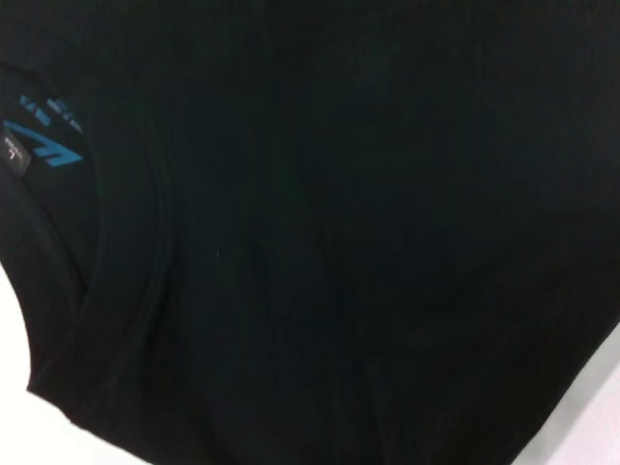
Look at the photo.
The range from the camera to point (357, 274) is 22.9 cm.
The distance between the camera and point (118, 104) comes out to 25.3 cm.
Relative to the camera, point (246, 78) sits at a depth of 24.8 cm.
The camera is separated from point (286, 409) by 22.7 cm.
The camera is separated from point (493, 330) by 21.7 cm.
